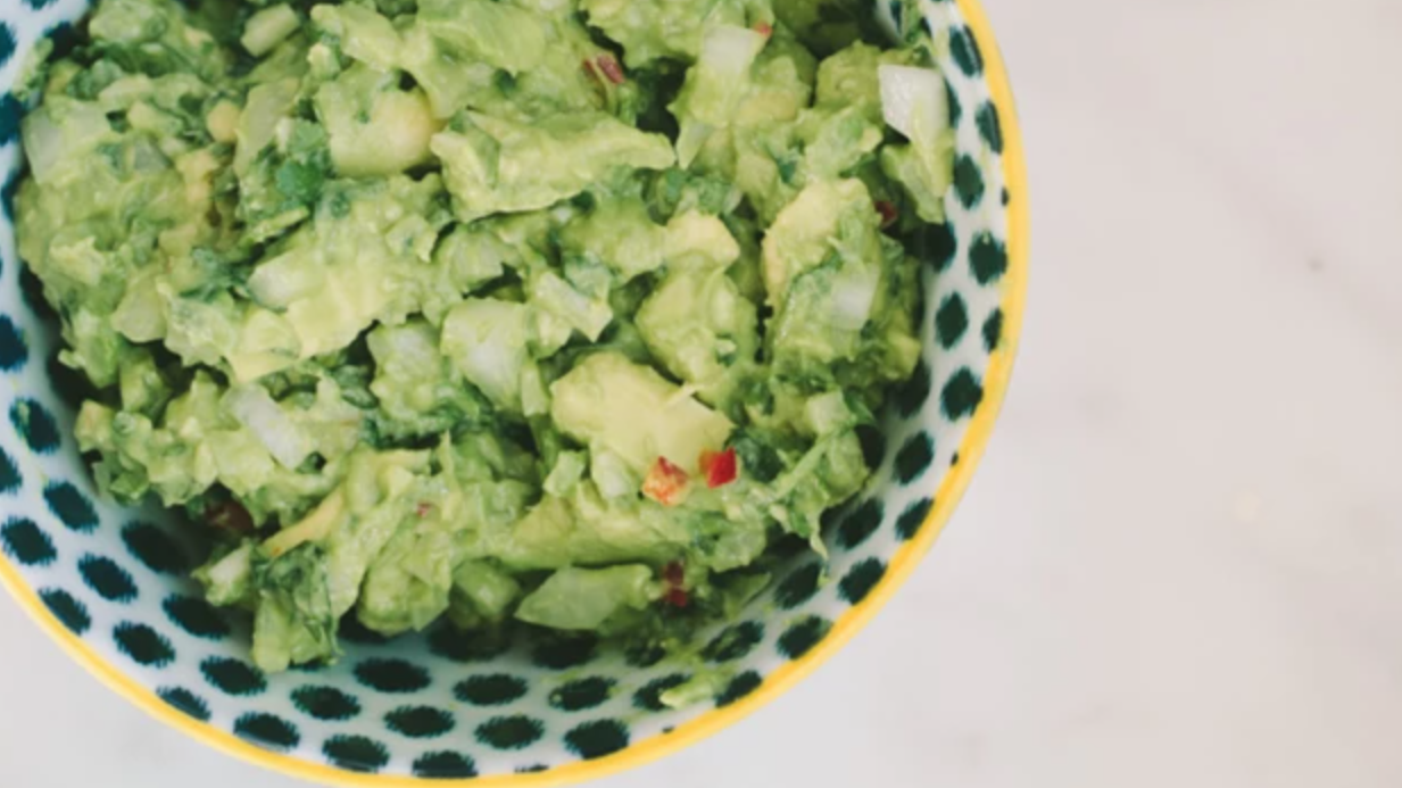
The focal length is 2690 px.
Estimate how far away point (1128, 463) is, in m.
0.34
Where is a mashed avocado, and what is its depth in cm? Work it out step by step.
Location: (484, 235)
Edge pixels: (23, 235), (934, 221)
Apparent size = sqrt((934 - 23)^2 + (235 - 221)^2) = 911 px
Actual size ≈ 9.8 cm
Depth = focal length * actual size / apparent size = 2690 * 9.8 / 911 = 28.9 cm
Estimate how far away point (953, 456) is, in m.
0.28
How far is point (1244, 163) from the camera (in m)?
0.34
